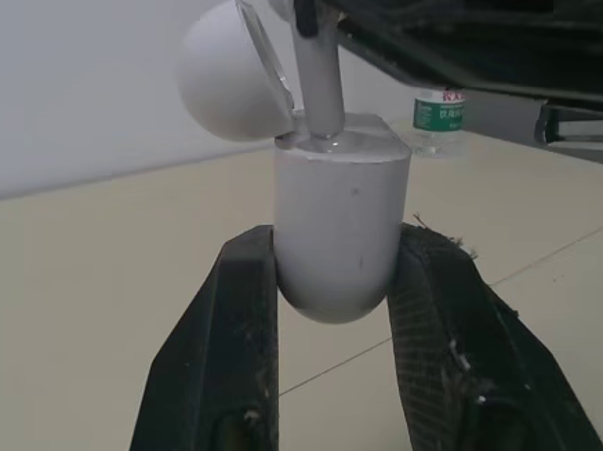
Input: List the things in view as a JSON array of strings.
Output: ["white case with an open rounded lid", "black gripper fingers", "dark mechanical part", "clear bottle with a green label", "pale tabletop", "wall"]
Input: Now find how far the point at <376, 8> is from the white earbud case @ <338, 231>.
Output: 3.1 cm
Input: What's the range from the camera to the white earbud case @ <338, 231>?
Output: Somewhere near 8.0 cm.
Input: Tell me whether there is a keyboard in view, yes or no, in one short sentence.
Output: No, there is no keyboard in view.
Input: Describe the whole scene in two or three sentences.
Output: Two black gripper fingers hold a glossy white case with its rounded lid open, while a white stem stands at its top beneath a dark mechanical part. Behind it are a pale tabletop with a thin seam and a plain light wall. A clear bottle with a green label stands in the background on the right.
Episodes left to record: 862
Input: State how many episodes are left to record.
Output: 862 episodes
